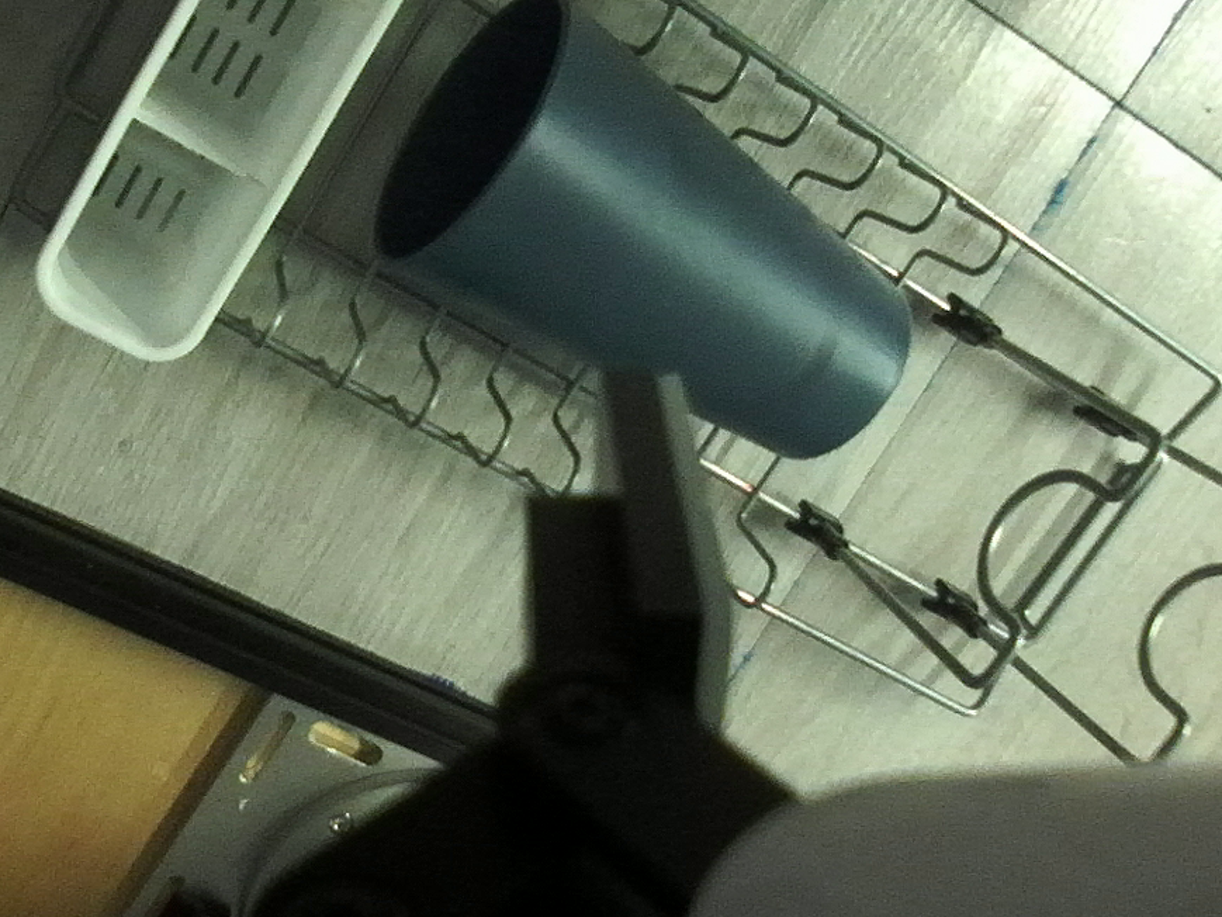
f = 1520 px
distance the blue cup at [582, 208] to the rack at [490, 394] (m): 0.126
the blue cup z distance from camera (m): 0.396
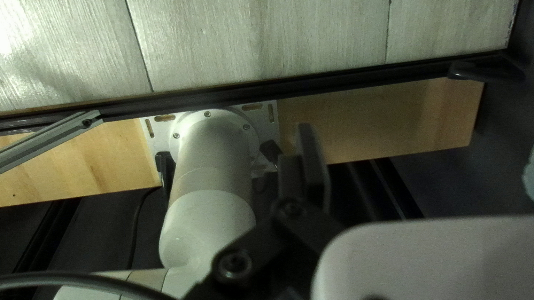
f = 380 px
the wooden board at [410, 117] z distance from camera (m): 0.539
